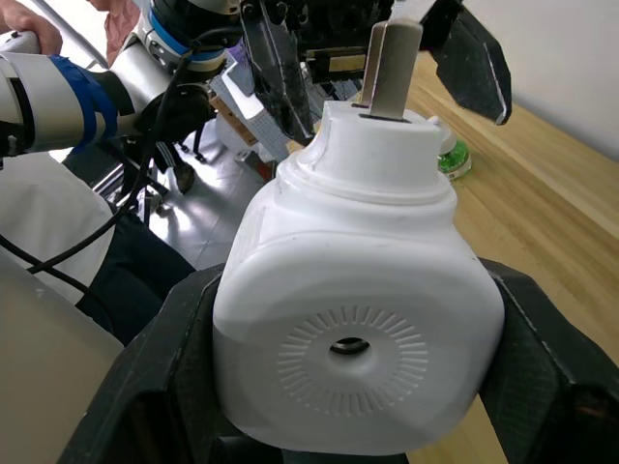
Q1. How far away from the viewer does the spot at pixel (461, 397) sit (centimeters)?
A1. 7.7

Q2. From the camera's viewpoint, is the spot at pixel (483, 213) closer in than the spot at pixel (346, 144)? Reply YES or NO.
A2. NO

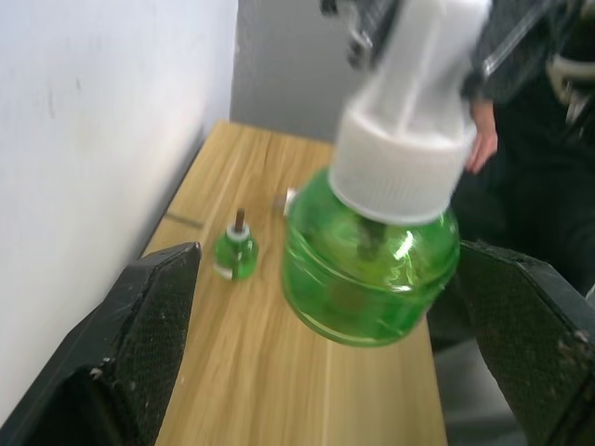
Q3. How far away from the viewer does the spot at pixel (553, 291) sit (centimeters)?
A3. 6.7

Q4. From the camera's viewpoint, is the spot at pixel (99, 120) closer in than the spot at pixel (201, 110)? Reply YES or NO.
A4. YES

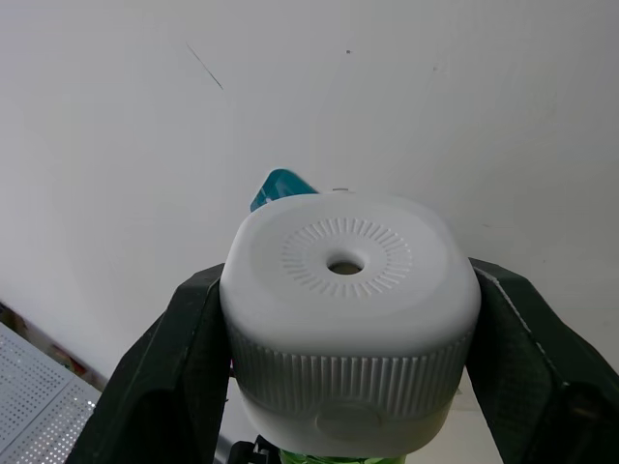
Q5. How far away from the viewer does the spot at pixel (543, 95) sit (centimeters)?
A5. 19.2

